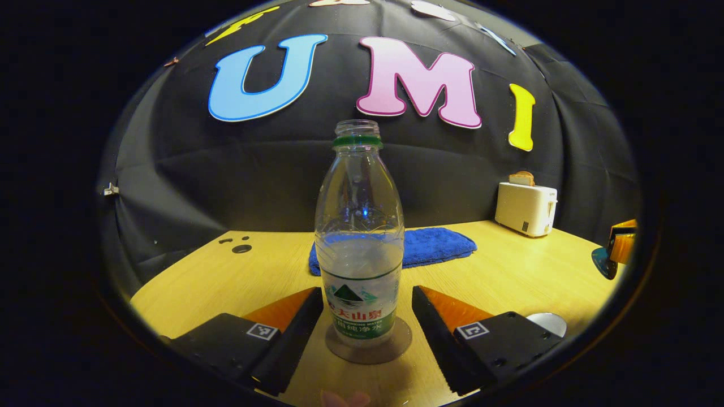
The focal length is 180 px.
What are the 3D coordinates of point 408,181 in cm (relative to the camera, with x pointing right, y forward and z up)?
(10.1, 43.5, 7.1)

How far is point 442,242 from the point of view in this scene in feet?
1.11

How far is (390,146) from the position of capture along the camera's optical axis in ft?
1.27

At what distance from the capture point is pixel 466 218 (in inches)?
20.61

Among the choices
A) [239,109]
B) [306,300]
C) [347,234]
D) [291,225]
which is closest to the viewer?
[347,234]

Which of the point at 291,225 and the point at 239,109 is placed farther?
the point at 291,225

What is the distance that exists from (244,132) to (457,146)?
20.65 inches

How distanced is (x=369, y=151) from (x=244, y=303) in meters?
0.28

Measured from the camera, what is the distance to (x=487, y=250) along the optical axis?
330 millimetres

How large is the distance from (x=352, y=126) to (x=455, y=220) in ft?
1.70

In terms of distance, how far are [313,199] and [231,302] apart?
12.51 inches

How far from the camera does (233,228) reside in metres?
0.44

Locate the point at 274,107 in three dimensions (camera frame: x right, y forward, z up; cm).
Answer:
(-19.8, 29.9, 24.3)

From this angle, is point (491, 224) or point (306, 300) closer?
point (306, 300)

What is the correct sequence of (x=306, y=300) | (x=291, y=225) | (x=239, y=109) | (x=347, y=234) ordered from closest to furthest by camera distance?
(x=347, y=234) → (x=306, y=300) → (x=239, y=109) → (x=291, y=225)

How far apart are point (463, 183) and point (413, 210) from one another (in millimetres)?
174

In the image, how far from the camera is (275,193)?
40.0cm

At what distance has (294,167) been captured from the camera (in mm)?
377

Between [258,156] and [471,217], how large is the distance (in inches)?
25.01

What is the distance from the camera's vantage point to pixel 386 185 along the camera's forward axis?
0.333 feet

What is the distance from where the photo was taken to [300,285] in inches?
9.97

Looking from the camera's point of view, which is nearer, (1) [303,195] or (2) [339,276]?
(2) [339,276]

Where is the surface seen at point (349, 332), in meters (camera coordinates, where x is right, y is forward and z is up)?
(-0.014, 0.122, -0.123)
